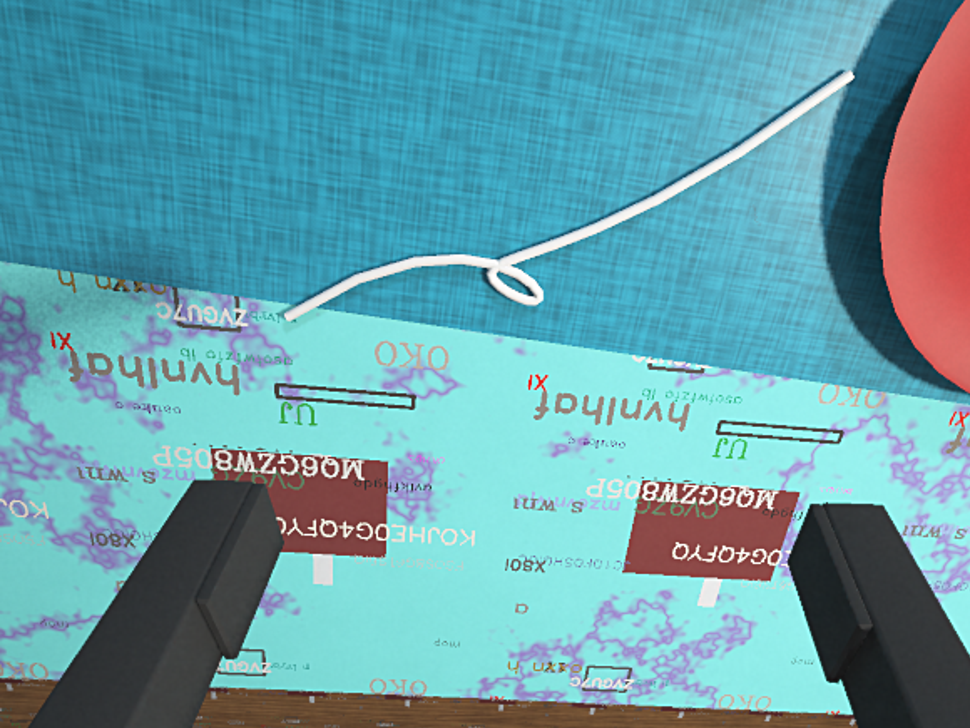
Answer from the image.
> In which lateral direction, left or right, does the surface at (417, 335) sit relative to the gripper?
left
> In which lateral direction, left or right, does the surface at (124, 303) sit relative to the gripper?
left
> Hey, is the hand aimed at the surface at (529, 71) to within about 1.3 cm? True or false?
false
